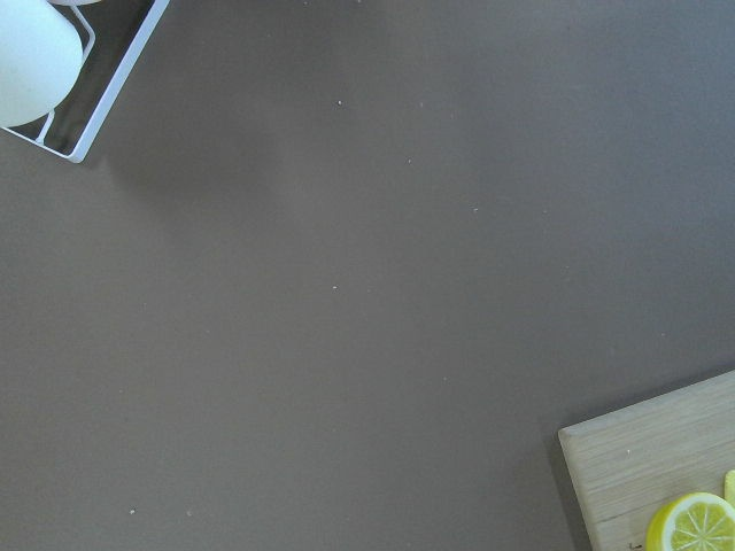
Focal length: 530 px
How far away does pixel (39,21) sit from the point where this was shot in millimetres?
From the look of it, pixel (39,21) is 266 millimeters from the camera.
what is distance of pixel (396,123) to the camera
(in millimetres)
From where the picture was taken, pixel (396,123) is about 391 millimeters away.
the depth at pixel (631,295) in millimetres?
Pixel (631,295) is at a depth of 395 millimeters.
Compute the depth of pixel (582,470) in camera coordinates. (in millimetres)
Along the camera's viewing axis, pixel (582,470) is 370 millimeters out.
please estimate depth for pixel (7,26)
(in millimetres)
Pixel (7,26) has a depth from the camera of 251 millimeters.
